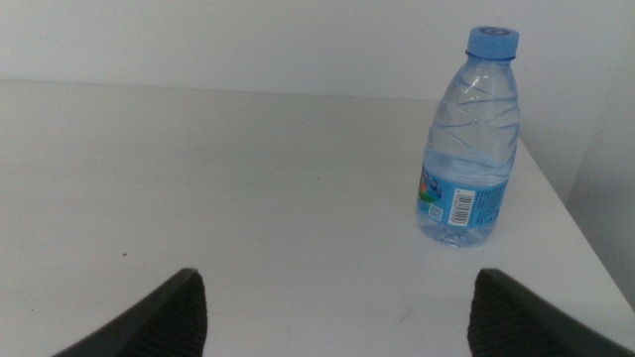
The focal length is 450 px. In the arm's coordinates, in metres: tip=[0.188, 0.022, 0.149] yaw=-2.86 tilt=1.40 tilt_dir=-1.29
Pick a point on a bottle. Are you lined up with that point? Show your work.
Bottle: at (470, 139)
Where the gripper would land if lowered vertically: below the image
Gap right in the image ≈ 0.102 m
Gap up in the image ≈ 0.204 m
Image right, in the arm's axes = (cos(yaw), sin(yaw)) = (cos(-2.86), sin(-2.86)) = (-0.961, -0.278)
Image up, in the arm's axes = (-sin(yaw), cos(yaw)) = (0.278, -0.961)
Move = gap right × image right + gap up × image up = 0.102 × (-0.961, -0.278) + 0.204 × (0.278, -0.961) = (-0.041, -0.224) m
Goal = tip + move = (0.188, 0.022) + (-0.041, -0.224) = (0.147, -0.202) m
Distance to move = √((-0.041)² + (-0.224)²) = 0.228 m
Lined up (within 0.02 m)? 0.228 ≥ 0.02, so no
